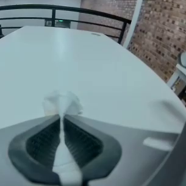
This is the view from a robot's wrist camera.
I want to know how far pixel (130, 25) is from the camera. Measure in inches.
roughly 61.5 in
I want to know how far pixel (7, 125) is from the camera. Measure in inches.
roughly 3.2 in
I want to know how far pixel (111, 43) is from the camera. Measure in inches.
roughly 18.5 in
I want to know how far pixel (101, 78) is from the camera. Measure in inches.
roughly 8.7 in
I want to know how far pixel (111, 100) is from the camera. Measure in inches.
roughly 7.1 in
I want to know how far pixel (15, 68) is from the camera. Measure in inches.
roughly 5.6 in
